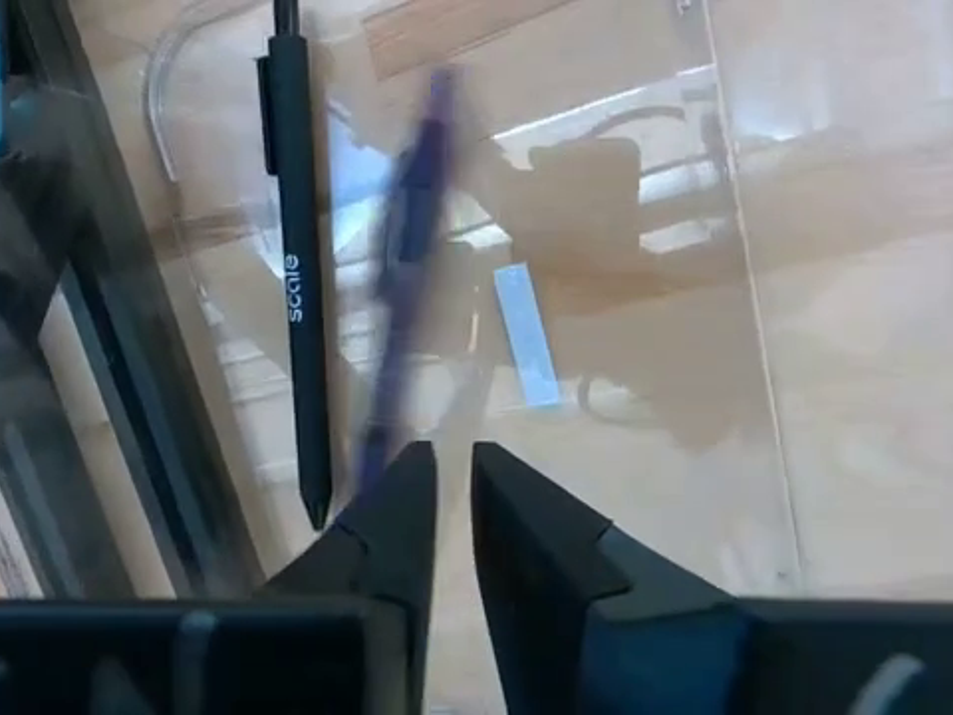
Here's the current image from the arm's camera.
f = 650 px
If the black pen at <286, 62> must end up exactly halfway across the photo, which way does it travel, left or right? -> Right
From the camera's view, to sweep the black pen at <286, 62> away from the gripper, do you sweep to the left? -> Yes
